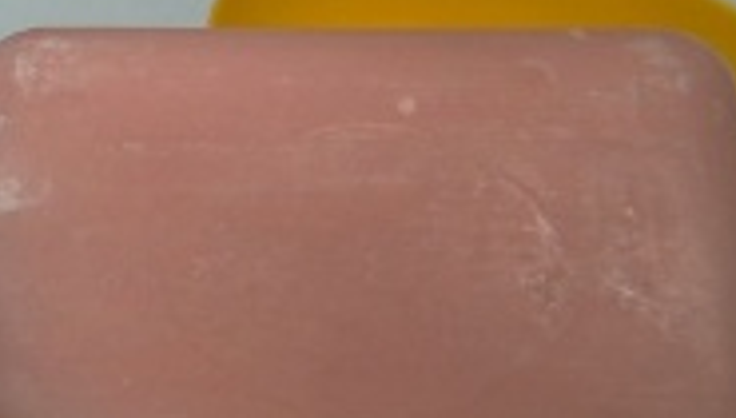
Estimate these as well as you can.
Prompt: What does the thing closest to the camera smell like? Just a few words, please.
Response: Can't tell from a photo.

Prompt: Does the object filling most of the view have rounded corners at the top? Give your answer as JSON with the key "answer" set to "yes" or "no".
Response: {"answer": "yes"}

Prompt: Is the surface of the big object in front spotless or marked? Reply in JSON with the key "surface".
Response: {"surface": "marked"}

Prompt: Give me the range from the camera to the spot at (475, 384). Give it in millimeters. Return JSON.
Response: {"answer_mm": 73}

